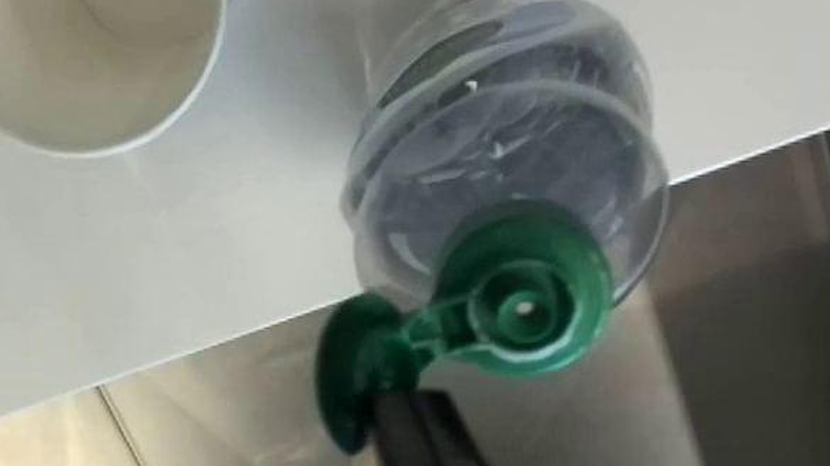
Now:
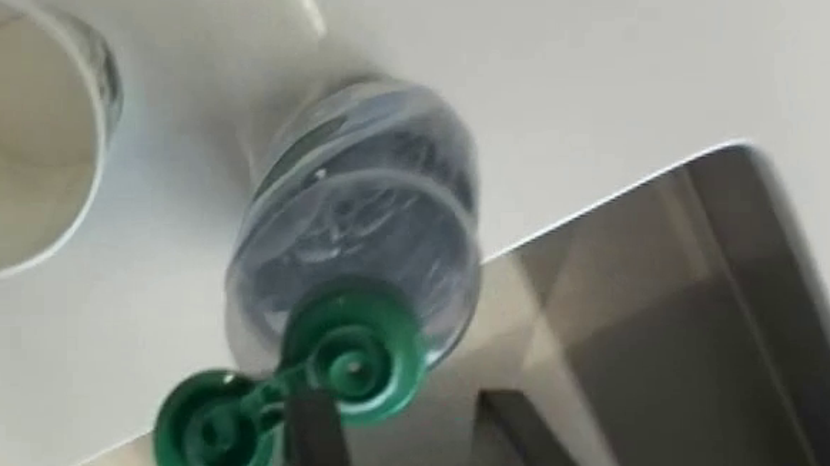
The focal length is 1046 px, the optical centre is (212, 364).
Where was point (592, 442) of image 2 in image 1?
[673, 411]
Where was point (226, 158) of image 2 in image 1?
[337, 59]
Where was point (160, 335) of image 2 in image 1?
[253, 244]
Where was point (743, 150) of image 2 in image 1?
out of view
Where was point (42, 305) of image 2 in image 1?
[117, 196]
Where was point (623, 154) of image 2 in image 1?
[784, 103]
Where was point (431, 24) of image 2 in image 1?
out of view
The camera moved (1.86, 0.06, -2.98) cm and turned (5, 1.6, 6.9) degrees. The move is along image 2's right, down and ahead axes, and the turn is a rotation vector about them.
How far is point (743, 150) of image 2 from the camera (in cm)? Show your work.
Same point in image 1: out of view, so can't triangulate
Depth by eye ~ 40.3 cm
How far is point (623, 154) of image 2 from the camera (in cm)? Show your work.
Same point in image 1: (784, 103)
Lens distortion: small
With the camera's turn undone = (784, 103) rotated by (-5, -1.6, -6.9) degrees = (707, 139)
Shift in x = 707 - 623 = 84 px
Pixels from centre = 707 - 212 = 495 px
Depth = (focal length * move right - pixels from centre * move ahead) / shift = (1046 * 1.86 - 495 * (-2.98)) / 84 = (1945.56 - (-1475.1)) / 84 = 3420.66 / 84 = 40.7 cm
